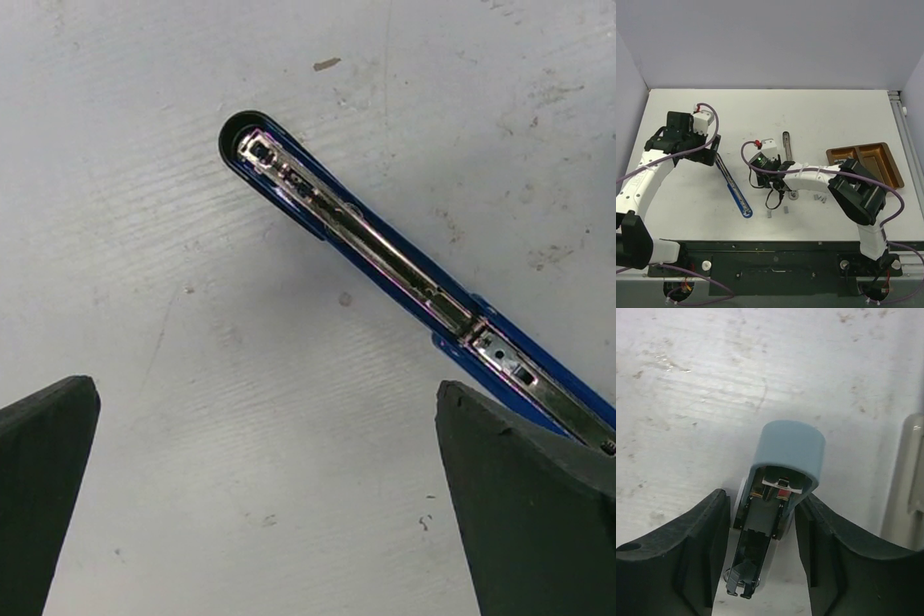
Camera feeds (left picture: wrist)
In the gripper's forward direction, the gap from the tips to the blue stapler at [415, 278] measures 9.9 cm.
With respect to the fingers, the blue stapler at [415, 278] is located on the right.
